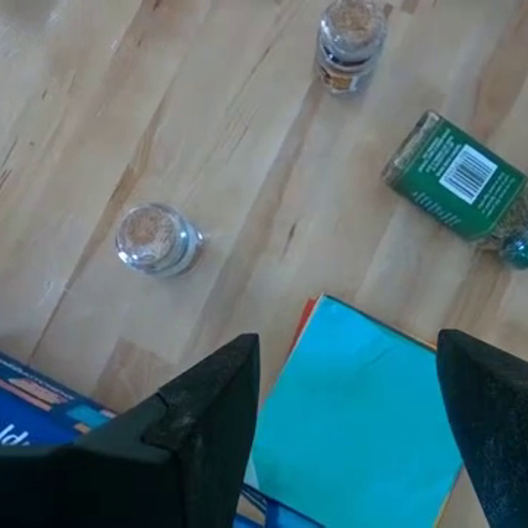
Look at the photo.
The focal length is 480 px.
Q: Sideways, where's the green jar compared to the fingertips? Use cm. Roughly is fine. Tell me briefly.
A: Around 9 cm right.
Q: How much should the hand move in the plane normal to the approach direction to point right at the teal sheet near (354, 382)? Use cm. Roughly is fine. Tell me briefly.
A: It needs 2 cm right and 11 cm down.
